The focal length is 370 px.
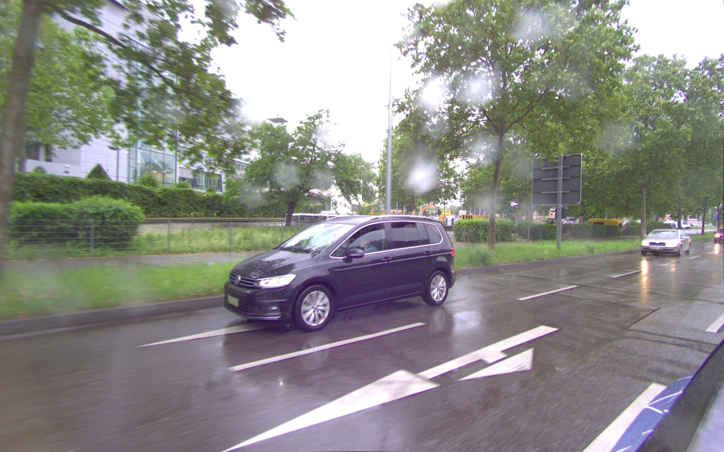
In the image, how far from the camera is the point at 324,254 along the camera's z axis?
217 inches

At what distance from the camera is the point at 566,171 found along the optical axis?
67.4 ft

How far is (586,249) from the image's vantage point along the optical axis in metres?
19.0

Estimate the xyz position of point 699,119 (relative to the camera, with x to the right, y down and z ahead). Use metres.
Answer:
(26.35, -7.59, 28.79)

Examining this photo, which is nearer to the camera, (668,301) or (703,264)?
(668,301)

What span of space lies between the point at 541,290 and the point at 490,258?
411 centimetres

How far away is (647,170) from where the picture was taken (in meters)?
28.5

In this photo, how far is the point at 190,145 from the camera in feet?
36.5

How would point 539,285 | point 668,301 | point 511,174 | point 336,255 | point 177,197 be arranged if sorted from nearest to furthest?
1. point 336,255
2. point 668,301
3. point 539,285
4. point 177,197
5. point 511,174

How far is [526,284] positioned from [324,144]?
64.3ft

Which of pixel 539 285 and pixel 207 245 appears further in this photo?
pixel 207 245

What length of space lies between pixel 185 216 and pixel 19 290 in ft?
69.5

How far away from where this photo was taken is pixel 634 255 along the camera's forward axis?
63.7 feet

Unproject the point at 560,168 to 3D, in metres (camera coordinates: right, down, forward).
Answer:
(11.26, -2.84, 20.74)

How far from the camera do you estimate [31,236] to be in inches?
518

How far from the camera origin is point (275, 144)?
27438 millimetres

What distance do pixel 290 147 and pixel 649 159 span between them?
29.3m

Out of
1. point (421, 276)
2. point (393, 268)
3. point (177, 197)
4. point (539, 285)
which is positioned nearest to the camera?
point (393, 268)

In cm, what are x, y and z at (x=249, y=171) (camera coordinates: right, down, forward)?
(-736, -327, 2556)

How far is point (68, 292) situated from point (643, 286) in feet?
40.4

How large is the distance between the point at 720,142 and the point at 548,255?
87.3ft

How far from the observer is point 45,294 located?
21.4 feet

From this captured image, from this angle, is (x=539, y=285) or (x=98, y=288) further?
(x=539, y=285)
